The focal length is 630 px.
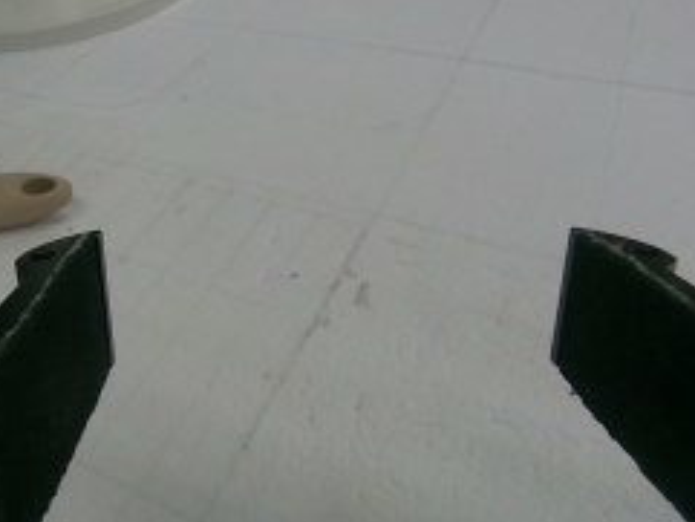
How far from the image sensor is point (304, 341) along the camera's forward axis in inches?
7.81

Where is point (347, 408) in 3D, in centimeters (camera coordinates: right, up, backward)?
(-0.1, -4.2, -18.2)

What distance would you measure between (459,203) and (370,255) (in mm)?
43

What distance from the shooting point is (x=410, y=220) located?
23.7 cm

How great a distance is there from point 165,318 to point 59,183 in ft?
0.253

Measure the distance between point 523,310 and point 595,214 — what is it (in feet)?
0.184

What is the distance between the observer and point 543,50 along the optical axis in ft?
1.062

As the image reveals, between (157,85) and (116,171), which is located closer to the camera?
(116,171)

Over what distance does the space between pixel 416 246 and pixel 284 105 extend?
0.111 metres

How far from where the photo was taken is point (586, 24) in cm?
34.2

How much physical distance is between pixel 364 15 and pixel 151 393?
10.24 inches

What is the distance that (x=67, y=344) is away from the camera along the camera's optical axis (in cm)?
8.2

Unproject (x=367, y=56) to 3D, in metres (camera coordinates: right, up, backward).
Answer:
(0.010, 0.106, -0.325)

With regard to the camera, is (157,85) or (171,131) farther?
(157,85)

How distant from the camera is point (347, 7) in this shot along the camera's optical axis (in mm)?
368

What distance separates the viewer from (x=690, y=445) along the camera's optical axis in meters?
0.081

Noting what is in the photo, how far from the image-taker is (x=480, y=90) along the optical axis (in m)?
0.300

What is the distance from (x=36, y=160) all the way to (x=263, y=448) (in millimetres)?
180

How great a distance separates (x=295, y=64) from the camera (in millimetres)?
321

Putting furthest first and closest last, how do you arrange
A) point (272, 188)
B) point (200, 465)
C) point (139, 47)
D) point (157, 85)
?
point (139, 47) → point (157, 85) → point (272, 188) → point (200, 465)

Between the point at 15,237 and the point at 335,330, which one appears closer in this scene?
the point at 335,330

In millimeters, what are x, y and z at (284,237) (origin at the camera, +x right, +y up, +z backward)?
(-24, 9, -231)

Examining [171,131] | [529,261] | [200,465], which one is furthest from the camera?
[171,131]
